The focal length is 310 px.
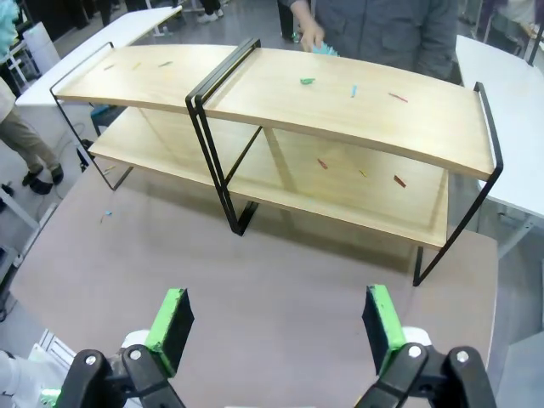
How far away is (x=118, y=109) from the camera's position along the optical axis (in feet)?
5.971

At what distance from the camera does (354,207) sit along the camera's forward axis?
0.502 metres

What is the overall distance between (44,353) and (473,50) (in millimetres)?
2077

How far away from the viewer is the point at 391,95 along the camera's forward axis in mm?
390

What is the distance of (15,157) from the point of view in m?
2.409

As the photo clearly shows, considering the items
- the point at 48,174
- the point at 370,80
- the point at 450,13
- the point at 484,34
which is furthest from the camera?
the point at 484,34

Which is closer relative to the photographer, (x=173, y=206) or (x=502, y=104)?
(x=173, y=206)

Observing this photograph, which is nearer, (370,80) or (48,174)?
(370,80)

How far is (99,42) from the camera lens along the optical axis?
1.577 meters

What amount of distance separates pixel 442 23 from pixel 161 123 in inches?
27.82

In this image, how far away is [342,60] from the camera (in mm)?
450

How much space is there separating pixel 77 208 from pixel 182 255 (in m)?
0.395

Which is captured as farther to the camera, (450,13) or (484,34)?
(484,34)

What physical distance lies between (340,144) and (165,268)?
45.8 cm

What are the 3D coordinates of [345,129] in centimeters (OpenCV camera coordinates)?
(8.7, -9.5, 35.2)

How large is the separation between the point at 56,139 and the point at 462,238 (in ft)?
10.523

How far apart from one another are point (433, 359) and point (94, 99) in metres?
0.606

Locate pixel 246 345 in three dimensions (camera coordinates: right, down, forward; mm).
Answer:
(-50, 256, 540)

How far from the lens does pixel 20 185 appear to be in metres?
2.137

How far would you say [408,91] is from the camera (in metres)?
0.395

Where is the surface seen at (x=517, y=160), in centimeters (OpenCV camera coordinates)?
(74.5, -15.0, 71.9)

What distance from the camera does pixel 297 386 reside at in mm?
488

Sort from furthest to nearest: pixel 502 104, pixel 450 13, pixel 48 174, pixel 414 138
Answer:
pixel 48 174 → pixel 502 104 → pixel 450 13 → pixel 414 138
